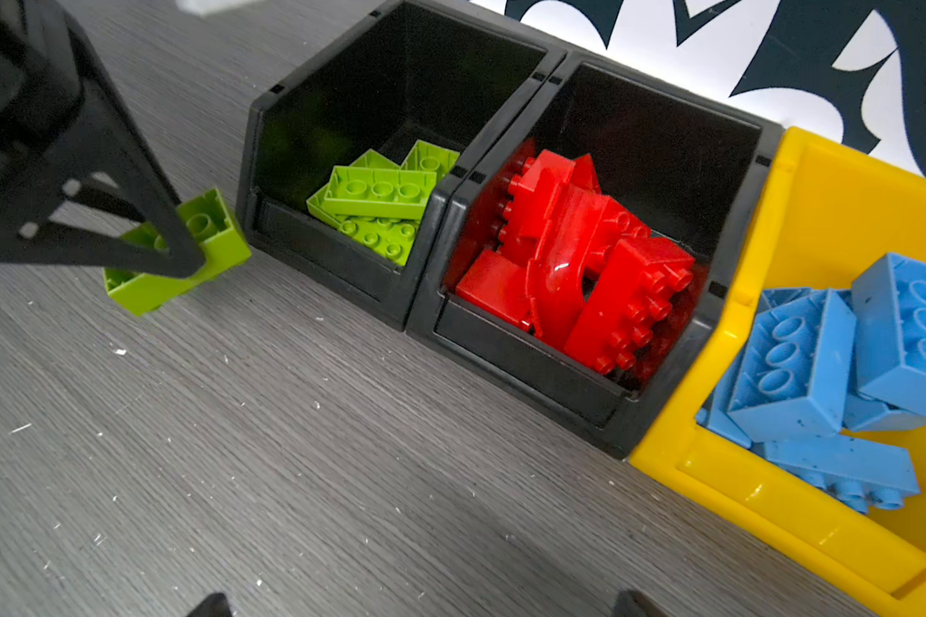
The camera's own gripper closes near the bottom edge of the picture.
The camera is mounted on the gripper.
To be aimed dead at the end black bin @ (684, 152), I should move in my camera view up.
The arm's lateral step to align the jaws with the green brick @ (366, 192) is 0.042 m to the left.
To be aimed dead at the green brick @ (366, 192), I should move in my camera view up.
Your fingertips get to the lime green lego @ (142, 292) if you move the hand 0.140 m to the left, 0.027 m up and 0.133 m forward.
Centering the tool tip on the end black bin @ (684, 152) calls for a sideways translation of 0.142 m to the right.
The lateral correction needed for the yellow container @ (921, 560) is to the right.
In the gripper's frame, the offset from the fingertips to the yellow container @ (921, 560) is 0.176 m to the right, 0.040 m down and 0.049 m forward.
